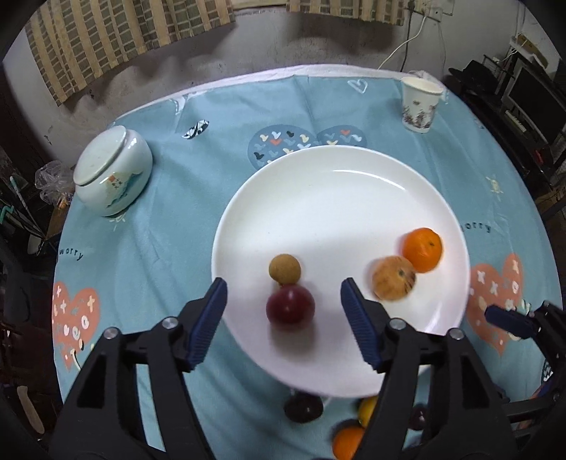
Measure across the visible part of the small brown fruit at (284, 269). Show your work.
True size ≈ 2.7 cm
Edges: (268, 269), (300, 269)
Apparent size = 300 - 268 = 32 px
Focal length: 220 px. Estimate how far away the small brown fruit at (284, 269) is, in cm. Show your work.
Distance from the camera = focal length × true size / apparent size = 220 × 2.7 / 32 = 18.6 cm
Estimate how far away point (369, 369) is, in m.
0.145
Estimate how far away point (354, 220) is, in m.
0.220
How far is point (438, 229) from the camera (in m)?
0.196
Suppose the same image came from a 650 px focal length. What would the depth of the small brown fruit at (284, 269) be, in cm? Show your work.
Distance from the camera = focal length × true size / apparent size = 650 × 2.7 / 32 = 54.8 cm
